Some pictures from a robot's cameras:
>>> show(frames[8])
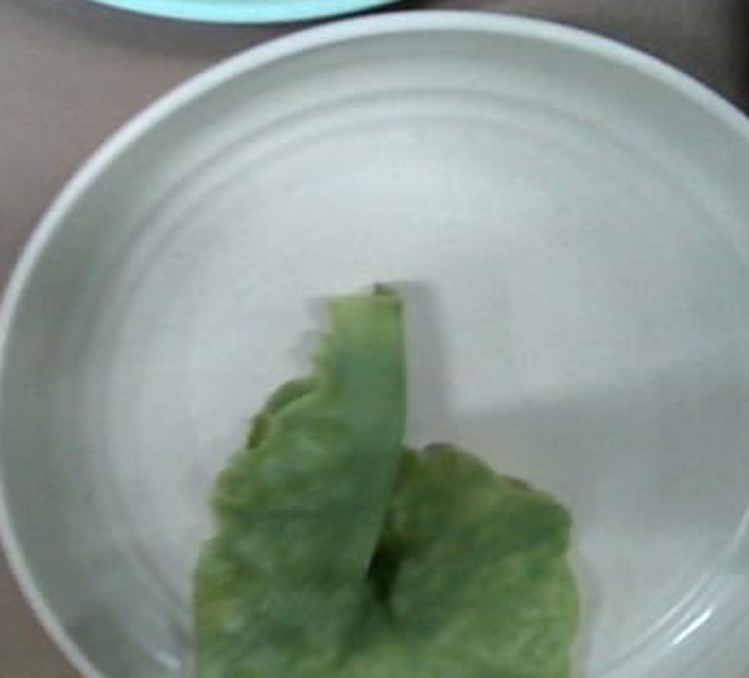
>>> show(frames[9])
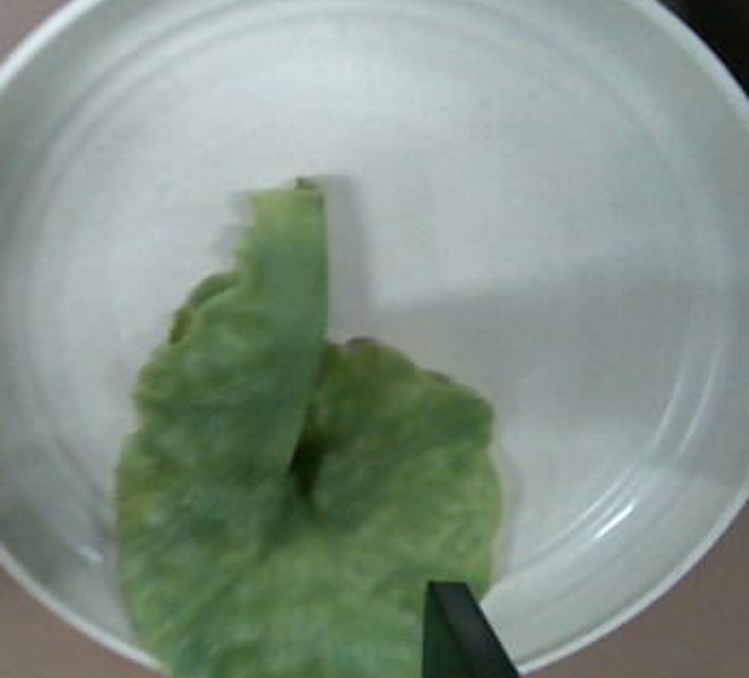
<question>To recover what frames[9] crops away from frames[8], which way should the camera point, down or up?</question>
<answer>up</answer>
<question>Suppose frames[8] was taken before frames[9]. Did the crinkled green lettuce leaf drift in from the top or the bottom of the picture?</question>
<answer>the bottom</answer>
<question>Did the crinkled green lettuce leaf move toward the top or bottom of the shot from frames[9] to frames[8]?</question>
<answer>bottom</answer>
